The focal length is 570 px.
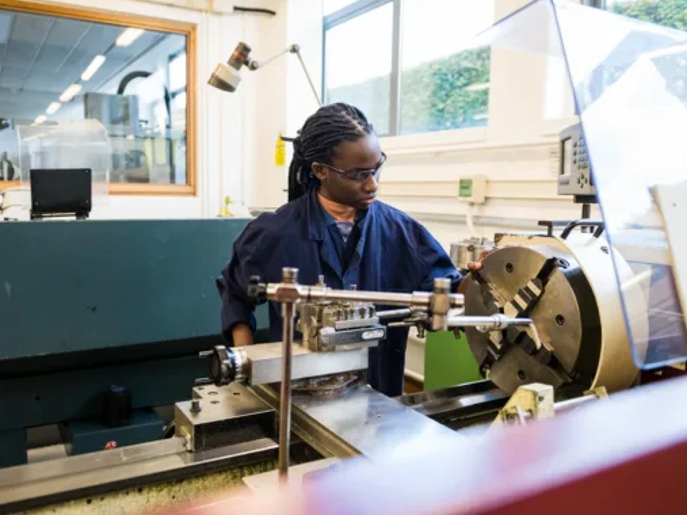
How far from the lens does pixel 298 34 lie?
3804 millimetres

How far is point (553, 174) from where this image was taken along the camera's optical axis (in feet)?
7.28

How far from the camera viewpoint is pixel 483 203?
2559 millimetres

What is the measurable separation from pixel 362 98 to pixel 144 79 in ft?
4.98

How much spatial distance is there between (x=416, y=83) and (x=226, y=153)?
55.7 inches

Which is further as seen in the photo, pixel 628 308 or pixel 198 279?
pixel 198 279

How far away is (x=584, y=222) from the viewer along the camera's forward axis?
1.18 m

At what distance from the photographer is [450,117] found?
3.01 m

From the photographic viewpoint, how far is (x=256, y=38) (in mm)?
3990

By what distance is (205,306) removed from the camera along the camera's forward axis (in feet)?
6.94

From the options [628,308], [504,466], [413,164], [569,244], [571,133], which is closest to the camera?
[504,466]

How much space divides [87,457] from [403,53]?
3.07m

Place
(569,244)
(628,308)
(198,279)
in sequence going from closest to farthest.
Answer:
(628,308) < (569,244) < (198,279)

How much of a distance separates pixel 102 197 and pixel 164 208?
436mm

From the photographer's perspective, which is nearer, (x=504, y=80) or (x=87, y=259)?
(x=87, y=259)

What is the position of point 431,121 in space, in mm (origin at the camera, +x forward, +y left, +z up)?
(3157, -484, 752)

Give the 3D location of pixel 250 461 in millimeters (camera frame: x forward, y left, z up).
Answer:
(792, 132, -287)

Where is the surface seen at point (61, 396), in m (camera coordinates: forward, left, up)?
(1.97, 1.01, -0.50)

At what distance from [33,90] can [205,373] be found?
2517 mm

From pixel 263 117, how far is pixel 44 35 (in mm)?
1515

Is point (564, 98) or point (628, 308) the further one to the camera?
point (564, 98)

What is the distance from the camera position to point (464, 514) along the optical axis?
30 centimetres

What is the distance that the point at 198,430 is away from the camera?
80cm
